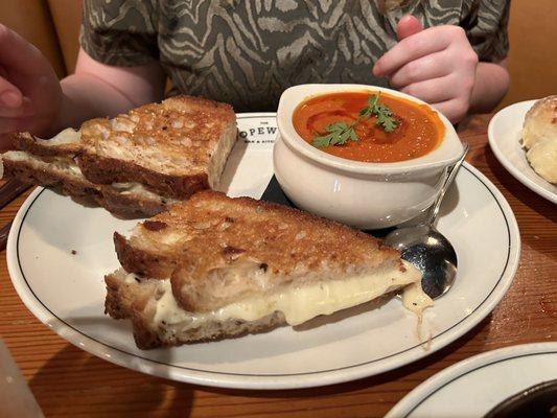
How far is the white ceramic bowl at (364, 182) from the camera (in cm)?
28.2
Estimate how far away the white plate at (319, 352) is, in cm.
24.6
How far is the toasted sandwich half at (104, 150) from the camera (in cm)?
33.1
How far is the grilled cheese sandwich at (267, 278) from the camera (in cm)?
24.4
